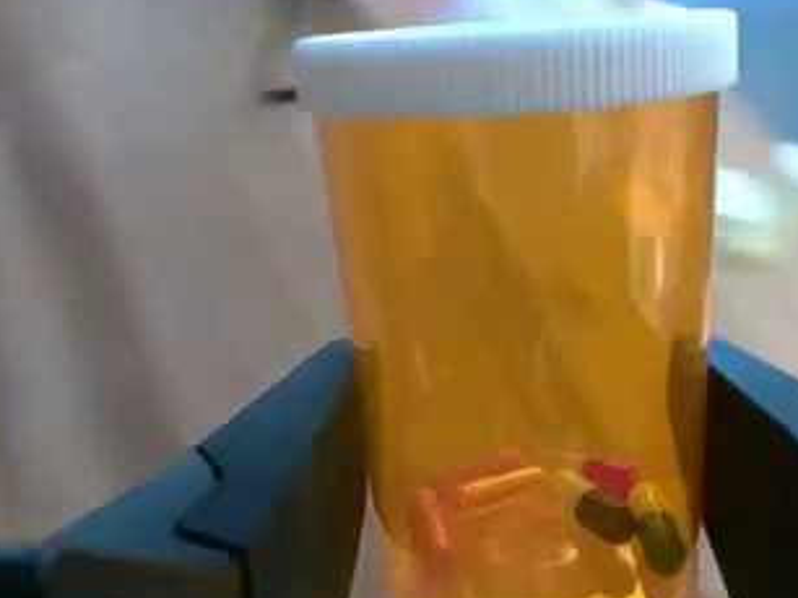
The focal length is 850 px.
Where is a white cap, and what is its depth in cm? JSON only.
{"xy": [625, 58], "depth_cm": 7.4}
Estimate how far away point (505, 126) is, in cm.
7.5
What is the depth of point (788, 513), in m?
0.08
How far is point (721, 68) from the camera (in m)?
0.08
